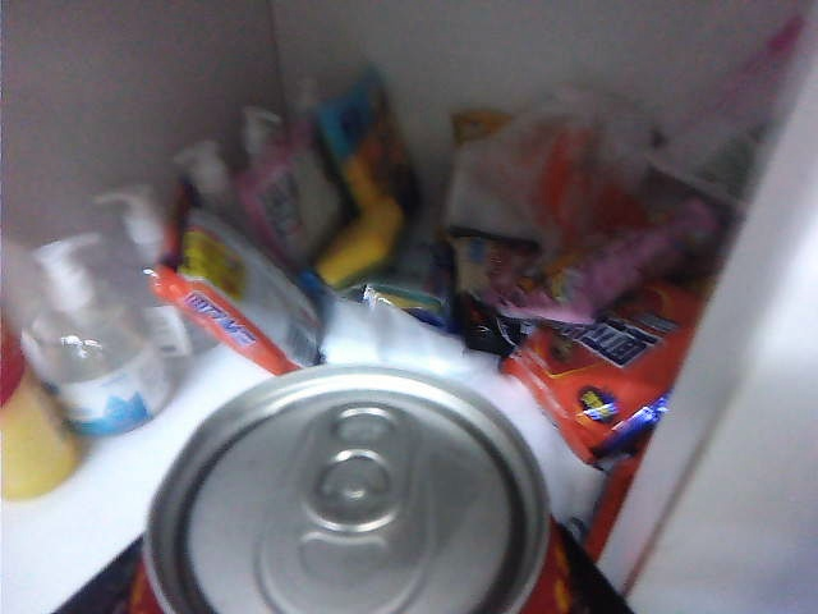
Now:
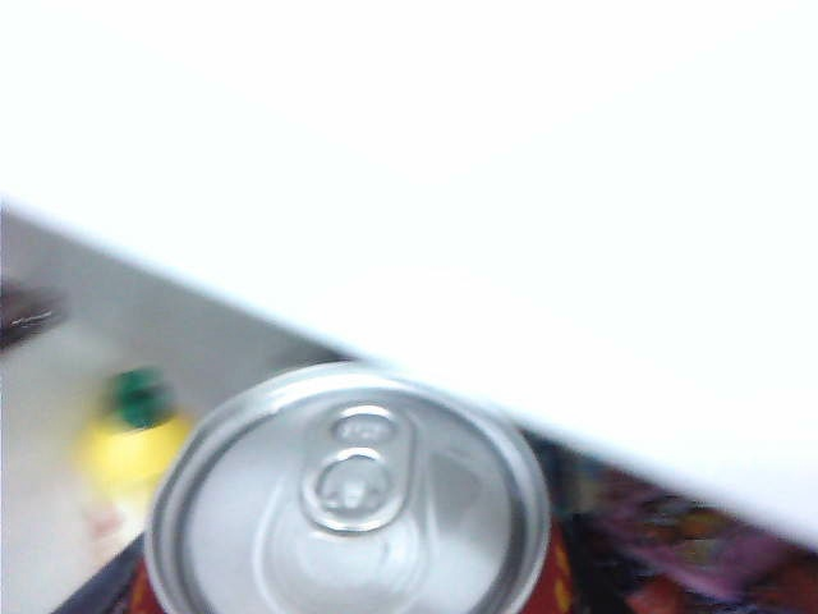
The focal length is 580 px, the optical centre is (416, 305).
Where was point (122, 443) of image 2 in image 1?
out of view
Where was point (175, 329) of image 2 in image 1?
out of view
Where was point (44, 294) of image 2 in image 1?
out of view
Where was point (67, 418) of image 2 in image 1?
out of view
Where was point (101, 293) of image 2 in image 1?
out of view
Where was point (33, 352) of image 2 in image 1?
out of view
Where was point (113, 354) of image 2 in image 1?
out of view
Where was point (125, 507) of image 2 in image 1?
out of view
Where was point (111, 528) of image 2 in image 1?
out of view
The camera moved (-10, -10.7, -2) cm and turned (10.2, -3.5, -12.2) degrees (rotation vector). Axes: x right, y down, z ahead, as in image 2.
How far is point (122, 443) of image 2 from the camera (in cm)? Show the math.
Match in image 1: out of view, so can't triangulate
Depth by eye ≈ 31.5 cm
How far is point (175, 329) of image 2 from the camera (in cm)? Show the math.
Match in image 1: out of view, so can't triangulate
Depth by eye ≈ 37.8 cm
